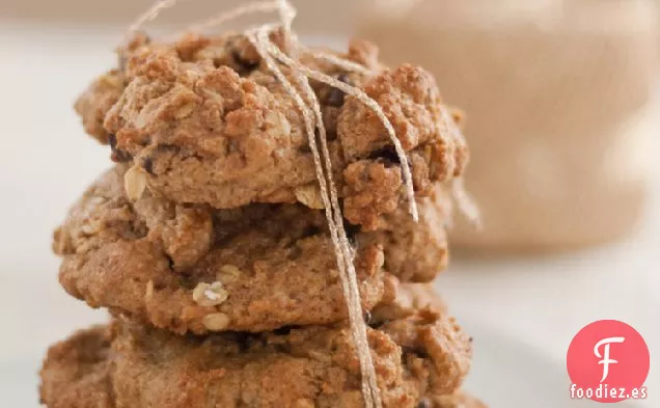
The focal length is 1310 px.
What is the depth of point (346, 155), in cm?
23.1
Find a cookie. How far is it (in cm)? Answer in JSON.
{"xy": [215, 262], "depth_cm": 23.6}
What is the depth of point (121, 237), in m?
0.24
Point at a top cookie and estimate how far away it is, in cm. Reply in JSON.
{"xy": [263, 128], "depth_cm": 22.6}
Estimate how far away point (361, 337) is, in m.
0.23
